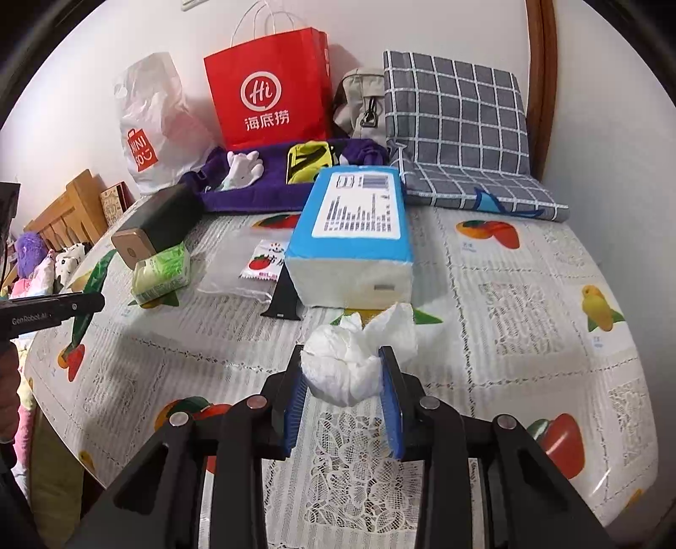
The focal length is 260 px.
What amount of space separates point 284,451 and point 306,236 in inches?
5.93

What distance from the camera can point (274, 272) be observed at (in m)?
0.237

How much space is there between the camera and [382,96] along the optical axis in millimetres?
369

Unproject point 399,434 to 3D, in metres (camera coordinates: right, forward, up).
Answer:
(0.016, 0.066, -0.043)

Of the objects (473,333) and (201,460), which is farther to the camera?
(473,333)

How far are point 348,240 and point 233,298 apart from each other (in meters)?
0.124

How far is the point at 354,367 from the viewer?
0.338 ft

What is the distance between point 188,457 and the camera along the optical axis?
0.050 metres

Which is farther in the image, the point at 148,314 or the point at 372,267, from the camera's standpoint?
the point at 148,314

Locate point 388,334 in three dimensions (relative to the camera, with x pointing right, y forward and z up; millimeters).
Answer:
(23, 129, -24)

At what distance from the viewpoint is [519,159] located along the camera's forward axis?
1.133 ft

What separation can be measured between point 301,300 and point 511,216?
291 millimetres

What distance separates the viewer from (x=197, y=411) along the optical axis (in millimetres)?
154

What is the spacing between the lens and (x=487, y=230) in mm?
267

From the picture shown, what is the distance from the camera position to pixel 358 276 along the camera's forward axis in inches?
7.13

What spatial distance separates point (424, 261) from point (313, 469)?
0.199 metres

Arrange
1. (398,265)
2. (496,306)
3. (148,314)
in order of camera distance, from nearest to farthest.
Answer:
(398,265), (496,306), (148,314)
